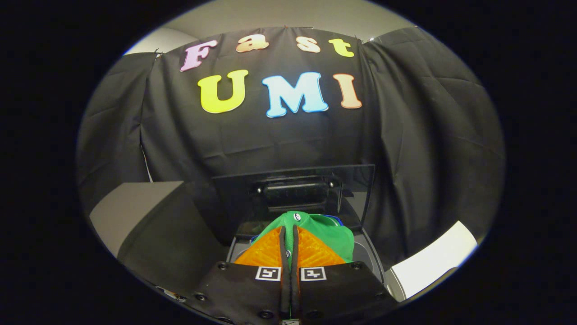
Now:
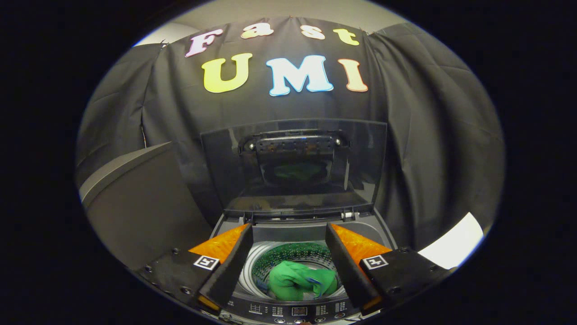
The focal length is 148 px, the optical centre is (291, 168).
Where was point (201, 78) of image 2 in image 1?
[198, 97]
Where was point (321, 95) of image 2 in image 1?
[316, 115]
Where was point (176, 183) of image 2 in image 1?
[193, 216]
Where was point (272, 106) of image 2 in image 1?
[269, 128]
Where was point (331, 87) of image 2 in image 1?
[326, 107]
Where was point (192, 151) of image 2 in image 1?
[194, 170]
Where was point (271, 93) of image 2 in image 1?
[268, 114]
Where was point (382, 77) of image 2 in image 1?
[375, 91]
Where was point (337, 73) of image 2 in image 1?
[332, 90]
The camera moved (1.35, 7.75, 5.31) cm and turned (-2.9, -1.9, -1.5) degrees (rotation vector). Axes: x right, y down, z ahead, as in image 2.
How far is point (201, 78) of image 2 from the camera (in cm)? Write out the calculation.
Match in image 1: (198, 97)
Lens distortion: too large to triangulate
Depth: about 57.2 cm
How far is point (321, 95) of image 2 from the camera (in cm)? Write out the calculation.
Match in image 1: (316, 115)
Lens distortion: too large to triangulate
Depth: about 70.4 cm
